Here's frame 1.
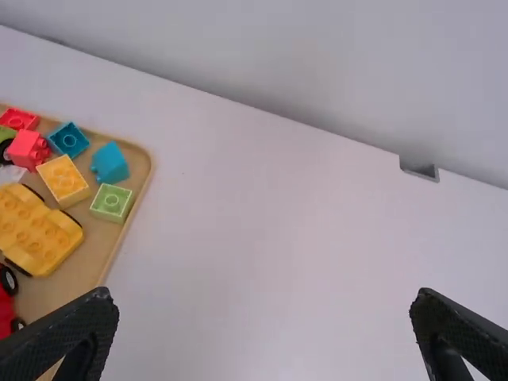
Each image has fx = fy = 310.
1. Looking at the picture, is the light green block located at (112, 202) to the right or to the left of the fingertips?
left
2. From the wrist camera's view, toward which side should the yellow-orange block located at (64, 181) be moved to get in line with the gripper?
right
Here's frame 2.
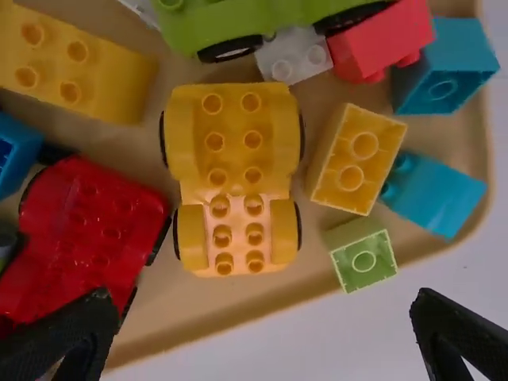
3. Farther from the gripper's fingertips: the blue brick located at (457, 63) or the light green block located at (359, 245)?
the blue brick
